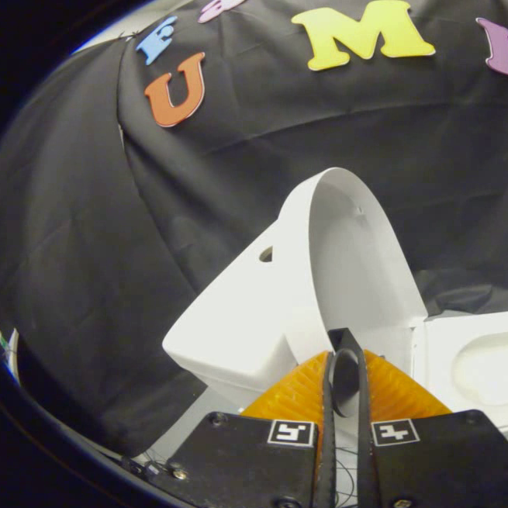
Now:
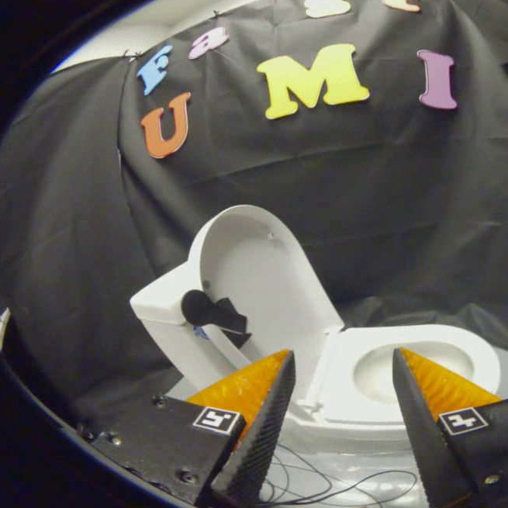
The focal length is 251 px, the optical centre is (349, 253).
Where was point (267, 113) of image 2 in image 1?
[310, 64]
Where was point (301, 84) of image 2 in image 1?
[351, 34]
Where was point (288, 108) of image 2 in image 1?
[338, 59]
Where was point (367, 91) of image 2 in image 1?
[432, 47]
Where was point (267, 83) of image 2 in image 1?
[307, 34]
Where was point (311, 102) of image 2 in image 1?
[366, 53]
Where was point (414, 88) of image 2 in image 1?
[479, 50]
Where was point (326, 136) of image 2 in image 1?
[385, 92]
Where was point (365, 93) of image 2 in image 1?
[430, 49]
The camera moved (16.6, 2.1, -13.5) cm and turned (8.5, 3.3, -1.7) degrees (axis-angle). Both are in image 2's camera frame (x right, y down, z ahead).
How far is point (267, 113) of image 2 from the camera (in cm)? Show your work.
Match in image 1: (310, 64)
Lens distortion: too large to triangulate
Estimated depth ≈ 74.1 cm
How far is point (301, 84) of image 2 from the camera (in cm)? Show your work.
Match in image 1: (351, 34)
Lens distortion: too large to triangulate
Estimated depth ≈ 68.2 cm
